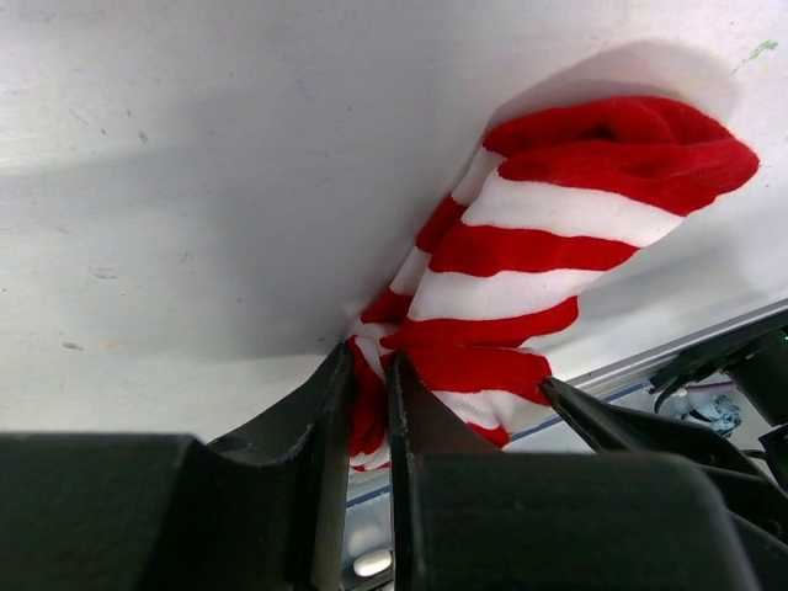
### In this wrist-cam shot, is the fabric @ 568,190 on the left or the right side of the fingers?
right

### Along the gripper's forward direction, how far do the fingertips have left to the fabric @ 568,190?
1.2 centimeters

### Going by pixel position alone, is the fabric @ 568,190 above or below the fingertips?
above

